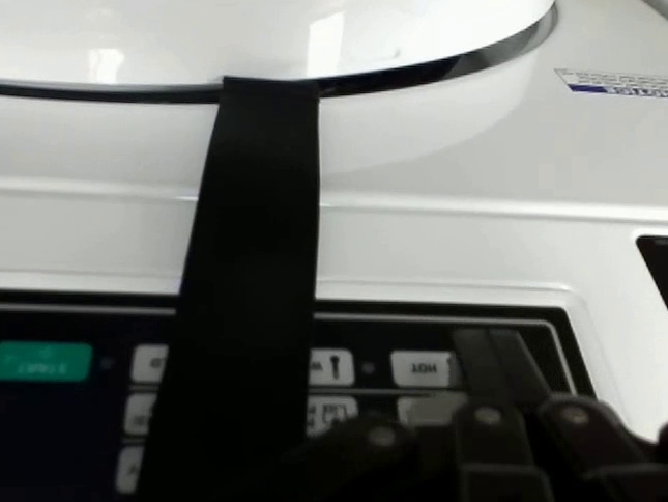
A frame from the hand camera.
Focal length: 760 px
The black strap at (258, 235) has a depth from the camera of 22.6 cm.
Of the two, the grey HOT button at (420, 368) and the point at (434, 78), the one nearest the camera is the grey HOT button at (420, 368).
Out of the point at (535, 391) and the green START button at (41, 363), closest to the camera is the point at (535, 391).
In camera coordinates, the point at (644, 215) has a depth of 27.2 cm.
In camera coordinates, the point at (33, 239) has a depth of 22.3 cm.
The point at (280, 159) lies at roughly 25.9 cm from the camera.
